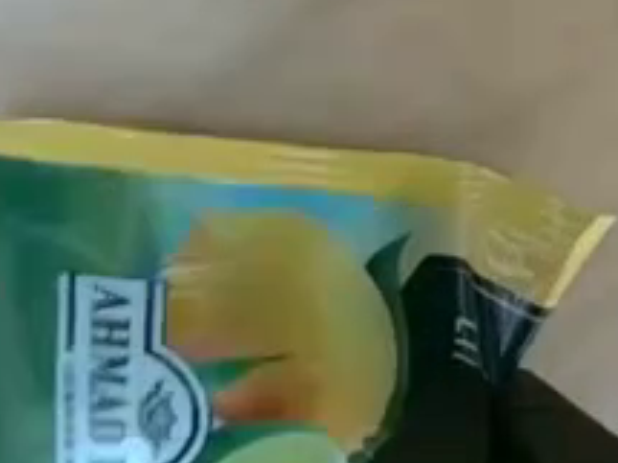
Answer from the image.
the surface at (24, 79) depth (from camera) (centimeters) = 10.7
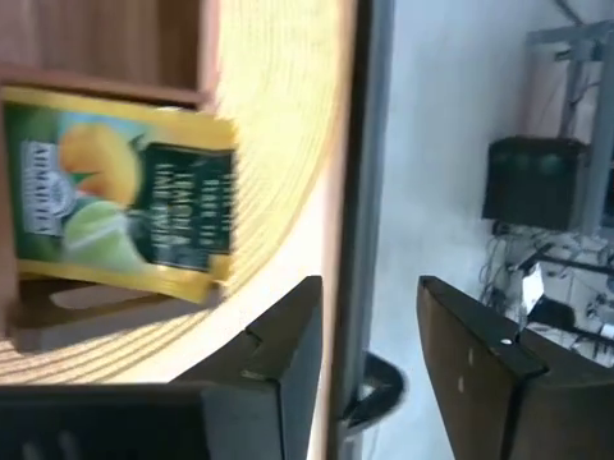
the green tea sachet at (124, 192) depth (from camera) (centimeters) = 14.2
